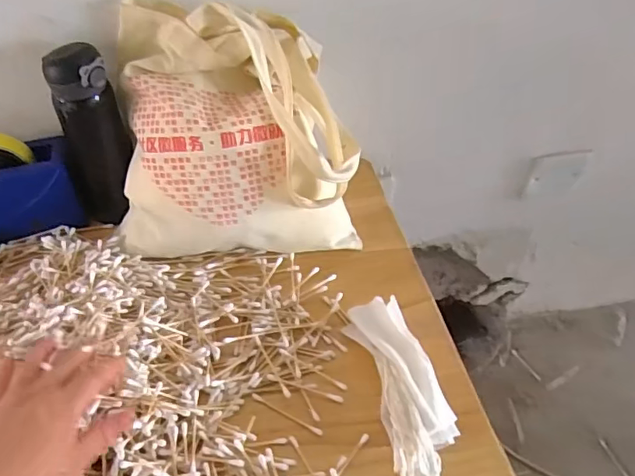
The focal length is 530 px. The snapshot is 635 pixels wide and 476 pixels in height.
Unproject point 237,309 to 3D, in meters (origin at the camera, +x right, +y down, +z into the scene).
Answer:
(-0.085, 0.074, 0.540)

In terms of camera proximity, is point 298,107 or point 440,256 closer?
point 298,107

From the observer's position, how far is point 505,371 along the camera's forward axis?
42.32 inches

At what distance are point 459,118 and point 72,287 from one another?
65.9cm

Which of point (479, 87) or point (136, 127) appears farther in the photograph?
point (479, 87)

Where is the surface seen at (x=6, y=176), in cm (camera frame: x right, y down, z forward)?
(-34.0, -6.8, 53.5)

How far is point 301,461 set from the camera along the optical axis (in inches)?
17.71

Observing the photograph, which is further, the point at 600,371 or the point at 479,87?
the point at 600,371

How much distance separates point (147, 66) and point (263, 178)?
16.3 centimetres

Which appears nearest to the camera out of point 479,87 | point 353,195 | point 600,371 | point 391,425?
point 391,425

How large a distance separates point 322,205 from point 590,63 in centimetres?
77.7

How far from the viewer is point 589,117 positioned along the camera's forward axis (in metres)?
1.093

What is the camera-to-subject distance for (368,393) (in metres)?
0.500

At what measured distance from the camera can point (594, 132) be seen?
1.100 m

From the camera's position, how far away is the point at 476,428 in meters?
0.485

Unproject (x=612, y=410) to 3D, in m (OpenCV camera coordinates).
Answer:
(0.516, 0.306, 1.019)

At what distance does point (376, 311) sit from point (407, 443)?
0.134 m

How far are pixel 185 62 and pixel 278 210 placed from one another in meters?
0.178

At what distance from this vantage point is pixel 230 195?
53.4 cm

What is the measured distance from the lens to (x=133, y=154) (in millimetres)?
560

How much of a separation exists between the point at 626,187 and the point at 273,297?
0.832 meters

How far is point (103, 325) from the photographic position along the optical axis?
0.467m

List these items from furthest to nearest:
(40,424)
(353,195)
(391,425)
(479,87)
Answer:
(479,87), (353,195), (391,425), (40,424)
